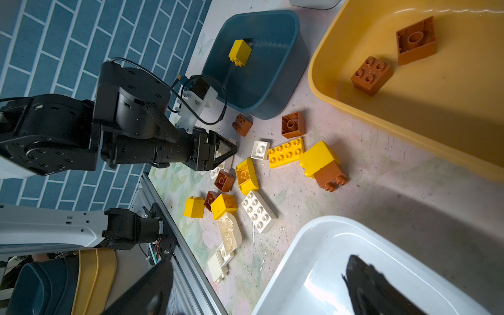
* **pre-approach fingertip alignment for the dark blue plastic tub at [260, 84]:** 0.5 inches to the right, 2.3 inches up
* **the yellow lego at [240, 51] lateral offset from jaws:** 1.2 inches to the left
* **lateral correction for the small yellow plastic brick at [286, 153]:** right
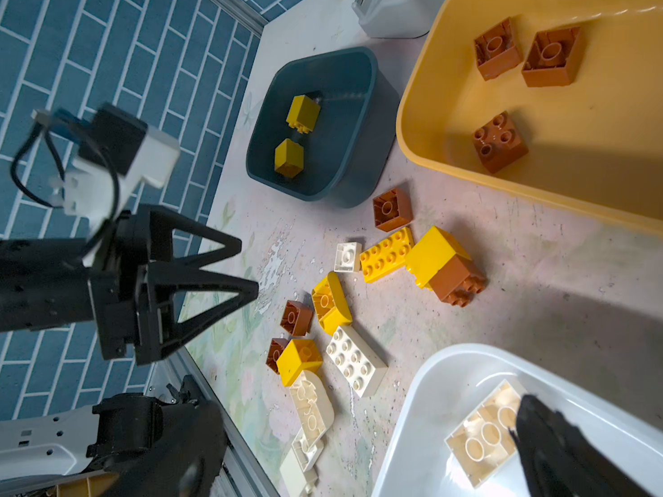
* **pre-approach fingertip alignment for the brown lego at [555, 54]:** 6.0 inches to the right, 4.0 inches up
* **the yellow brick at [300, 357] lateral offset from jaws:** 2.6 inches to the left
* **lateral correction for the yellow lego at [381, 260]:** right
